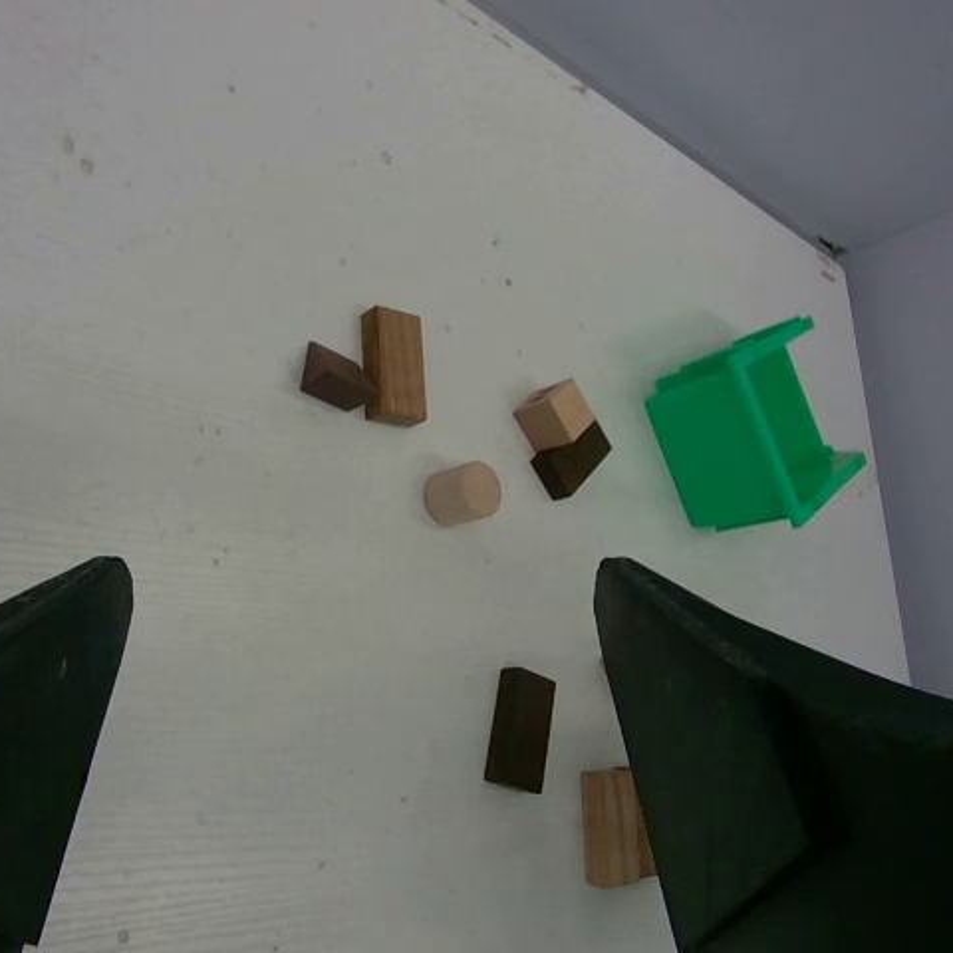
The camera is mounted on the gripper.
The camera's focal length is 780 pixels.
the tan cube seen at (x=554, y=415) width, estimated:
4.1 cm.
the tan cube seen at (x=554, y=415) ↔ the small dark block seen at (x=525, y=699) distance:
16.0 cm.
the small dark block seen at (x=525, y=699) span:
6.0 cm.
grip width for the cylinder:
4.0 cm.
